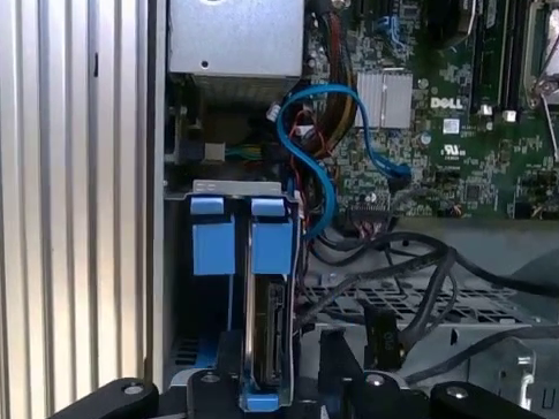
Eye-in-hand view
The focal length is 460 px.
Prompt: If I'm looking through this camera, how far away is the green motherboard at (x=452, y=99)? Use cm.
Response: The green motherboard at (x=452, y=99) lies at roughly 37.4 cm from the camera.

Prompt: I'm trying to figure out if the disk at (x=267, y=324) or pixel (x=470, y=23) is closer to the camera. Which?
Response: From the camera's viewpoint, the closer of the disk at (x=267, y=324) and pixel (x=470, y=23) is the disk at (x=267, y=324).

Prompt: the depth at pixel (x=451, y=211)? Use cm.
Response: Pixel (x=451, y=211) lies at roughly 37.9 cm from the camera.

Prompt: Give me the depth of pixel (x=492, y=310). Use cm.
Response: From where the picture was taken, pixel (x=492, y=310) is about 34.6 cm away.

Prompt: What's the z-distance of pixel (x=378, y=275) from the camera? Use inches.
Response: From the lens, pixel (x=378, y=275) is about 15.1 in away.

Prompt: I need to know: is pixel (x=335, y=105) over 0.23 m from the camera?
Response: yes

